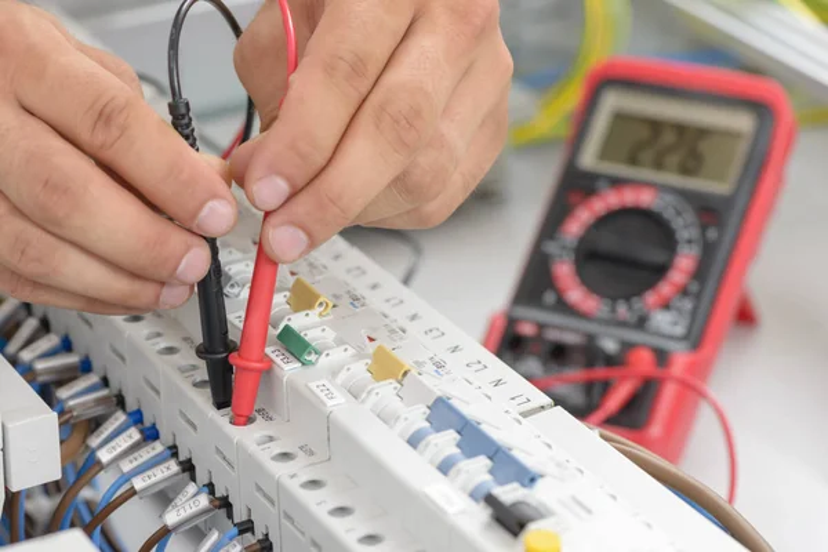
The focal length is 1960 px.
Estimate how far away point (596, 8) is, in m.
1.058
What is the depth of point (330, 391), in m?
0.642
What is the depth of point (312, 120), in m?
0.645
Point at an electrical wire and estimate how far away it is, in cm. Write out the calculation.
Location: (658, 377)
Edge pixels: (531, 380), (733, 438)
Apparent size = sqrt((733 - 531)**2 + (438 - 380)**2) = 210 px
Real size ~ 9.1 cm
Distance = focal length * real size / apparent size = 1960 * 9.1 / 210 = 84.9 cm
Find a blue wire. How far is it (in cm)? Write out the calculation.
Location: (126, 482)
Edge pixels: (93, 541), (167, 449)
Apparent size = sqrt((167 - 93)**2 + (541 - 449)**2) = 118 px
Real size ~ 4.0 cm
Distance = focal length * real size / apparent size = 1960 * 4.0 / 118 = 66.4 cm
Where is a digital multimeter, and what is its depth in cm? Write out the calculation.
Location: (649, 235)
Edge pixels: (580, 414), (712, 69)
Apparent size = sqrt((712 - 580)**2 + (414 - 69)**2) = 369 px
Real size ~ 17.4 cm
Distance = focal length * real size / apparent size = 1960 * 17.4 / 369 = 92.4 cm
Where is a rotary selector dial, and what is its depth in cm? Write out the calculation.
Location: (625, 251)
Edge pixels: (556, 287), (696, 217)
Apparent size = sqrt((696 - 556)**2 + (287 - 217)**2) = 157 px
Real size ~ 7.3 cm
Distance = focal length * real size / apparent size = 1960 * 7.3 / 157 = 91.1 cm
